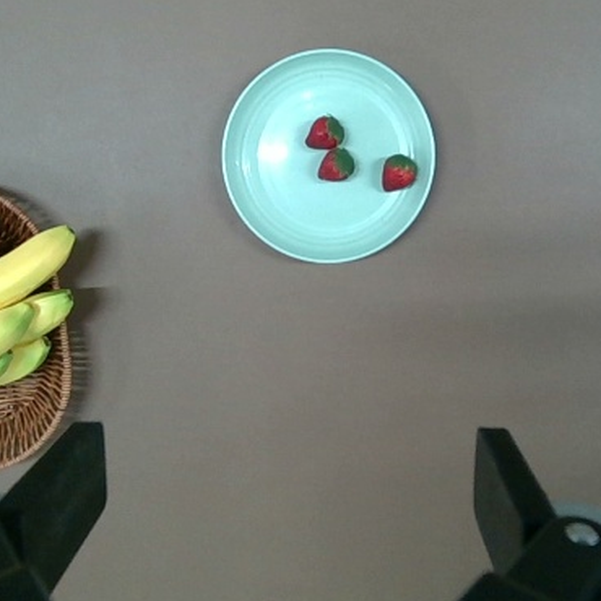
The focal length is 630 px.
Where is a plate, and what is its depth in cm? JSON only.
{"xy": [317, 221], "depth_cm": 60.9}
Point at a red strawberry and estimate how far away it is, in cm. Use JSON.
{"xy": [400, 168], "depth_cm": 57.9}
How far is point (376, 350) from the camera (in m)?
0.62
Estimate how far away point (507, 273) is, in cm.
62.2
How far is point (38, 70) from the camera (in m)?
0.60
